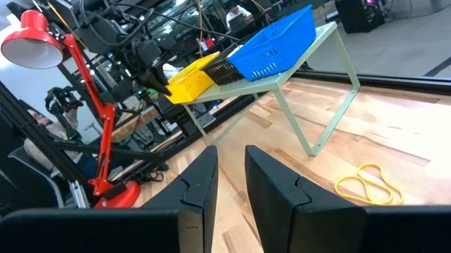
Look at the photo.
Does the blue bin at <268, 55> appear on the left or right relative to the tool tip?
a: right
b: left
a
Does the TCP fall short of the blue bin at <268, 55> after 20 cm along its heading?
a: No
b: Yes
b
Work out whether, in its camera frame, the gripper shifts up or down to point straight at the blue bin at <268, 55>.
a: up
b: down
a
